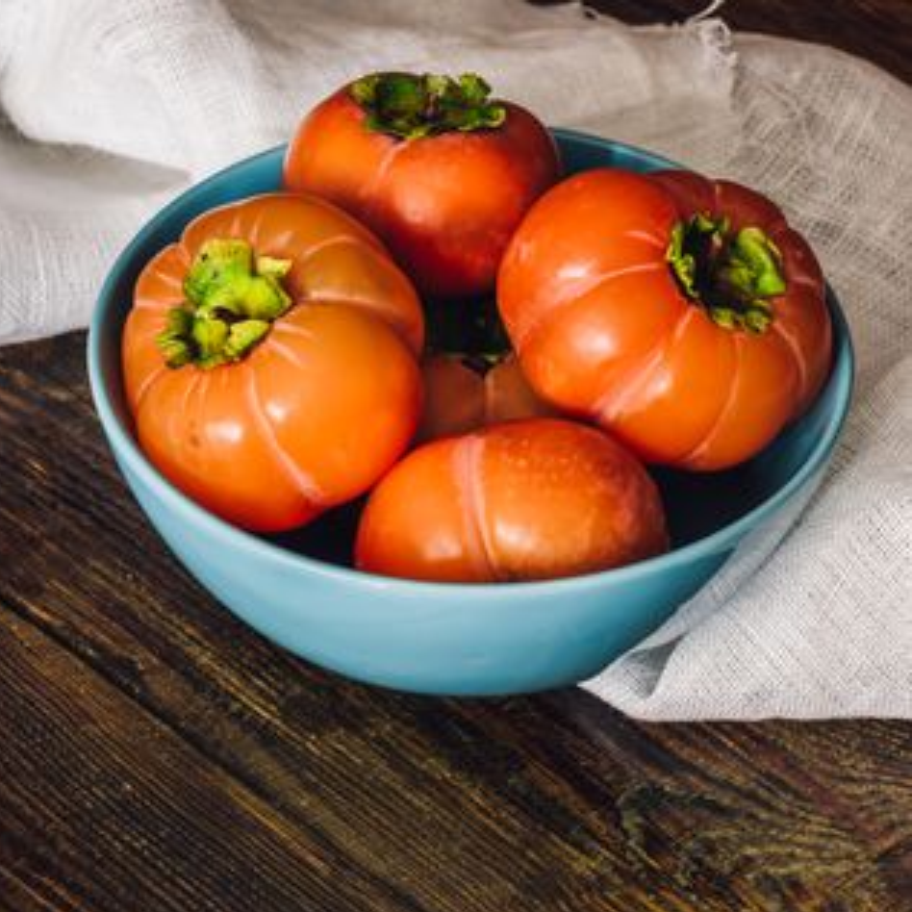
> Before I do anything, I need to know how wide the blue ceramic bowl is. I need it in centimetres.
15.3 centimeters
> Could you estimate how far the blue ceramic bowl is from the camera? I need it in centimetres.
71.5 centimeters
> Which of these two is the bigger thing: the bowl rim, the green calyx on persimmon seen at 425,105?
the bowl rim
